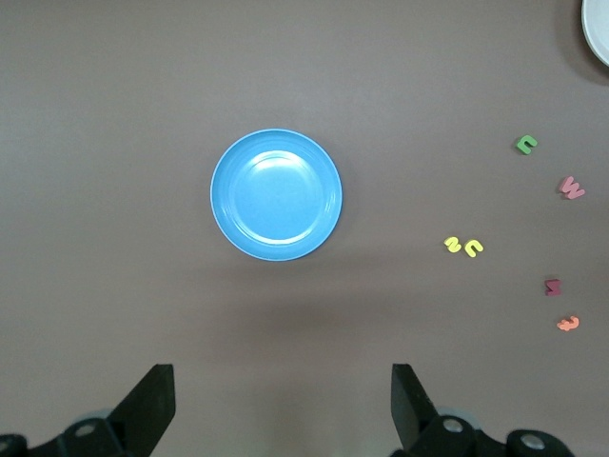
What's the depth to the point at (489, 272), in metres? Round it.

0.59 m

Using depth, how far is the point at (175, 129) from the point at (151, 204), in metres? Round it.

0.12 m

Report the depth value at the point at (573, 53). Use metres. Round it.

0.53 m

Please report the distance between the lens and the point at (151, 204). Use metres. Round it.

0.58 m

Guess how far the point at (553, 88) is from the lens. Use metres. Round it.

0.54 m

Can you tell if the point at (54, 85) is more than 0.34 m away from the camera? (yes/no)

yes

